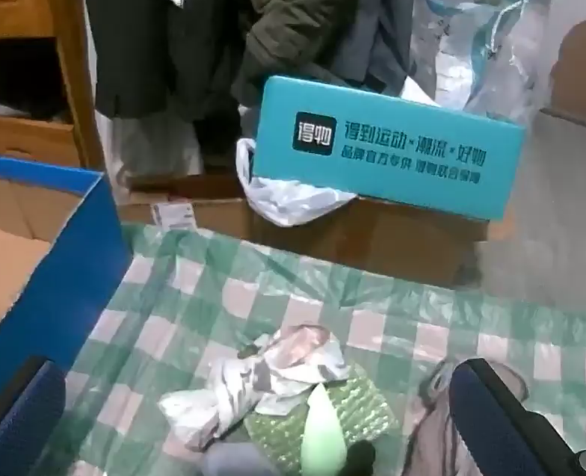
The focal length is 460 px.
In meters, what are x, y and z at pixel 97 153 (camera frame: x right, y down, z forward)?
(-0.427, -0.186, 0.937)

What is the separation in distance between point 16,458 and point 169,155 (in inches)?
34.90

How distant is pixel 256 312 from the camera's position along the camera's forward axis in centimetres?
40.1

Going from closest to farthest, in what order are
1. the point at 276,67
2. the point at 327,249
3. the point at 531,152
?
the point at 276,67, the point at 327,249, the point at 531,152

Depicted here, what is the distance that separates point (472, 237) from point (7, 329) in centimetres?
61.2

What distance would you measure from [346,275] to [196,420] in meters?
0.192

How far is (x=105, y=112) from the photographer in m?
0.652

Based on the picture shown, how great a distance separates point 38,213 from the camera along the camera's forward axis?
0.409m

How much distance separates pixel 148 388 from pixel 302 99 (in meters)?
0.385

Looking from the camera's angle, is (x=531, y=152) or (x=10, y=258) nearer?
(x=10, y=258)

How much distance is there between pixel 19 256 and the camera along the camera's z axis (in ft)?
1.408

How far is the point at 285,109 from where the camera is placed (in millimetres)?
564

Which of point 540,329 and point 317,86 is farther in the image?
point 317,86

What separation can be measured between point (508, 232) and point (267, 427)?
0.540 meters

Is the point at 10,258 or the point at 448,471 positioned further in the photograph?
the point at 10,258

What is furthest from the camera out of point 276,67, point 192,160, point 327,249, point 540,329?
point 192,160

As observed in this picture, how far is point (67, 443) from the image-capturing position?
29.0 cm

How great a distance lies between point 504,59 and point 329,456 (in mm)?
524

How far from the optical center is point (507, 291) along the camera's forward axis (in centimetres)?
90.7

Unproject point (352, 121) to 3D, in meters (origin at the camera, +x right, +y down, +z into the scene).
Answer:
(0.075, -0.144, 0.556)

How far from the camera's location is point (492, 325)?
1.289ft

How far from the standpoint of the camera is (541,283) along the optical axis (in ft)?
3.048

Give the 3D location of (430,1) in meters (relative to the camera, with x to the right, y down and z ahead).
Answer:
(0.176, -0.290, 0.501)
